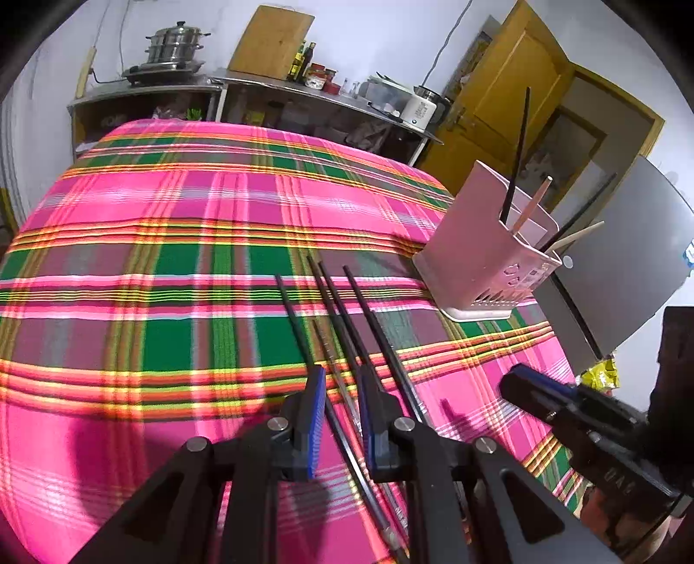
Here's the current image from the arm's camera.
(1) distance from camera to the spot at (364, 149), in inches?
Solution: 57
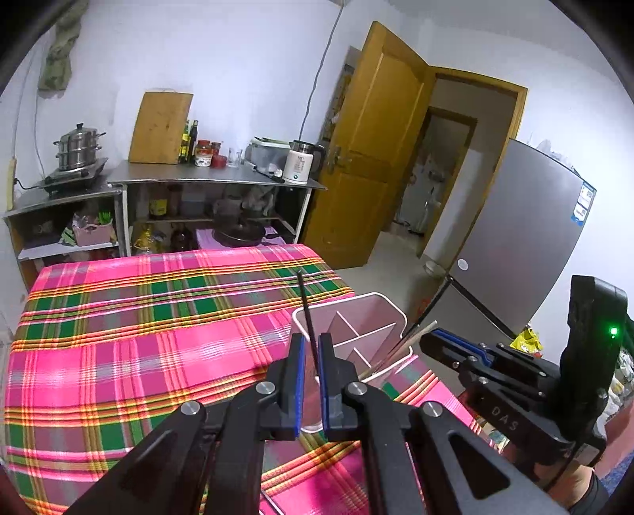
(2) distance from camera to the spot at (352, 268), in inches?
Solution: 88
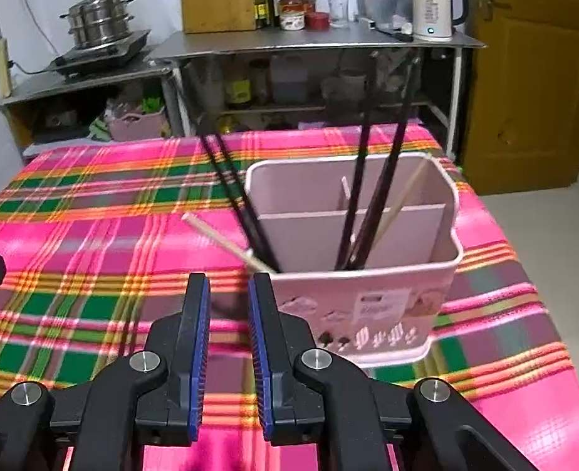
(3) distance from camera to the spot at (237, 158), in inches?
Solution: 23
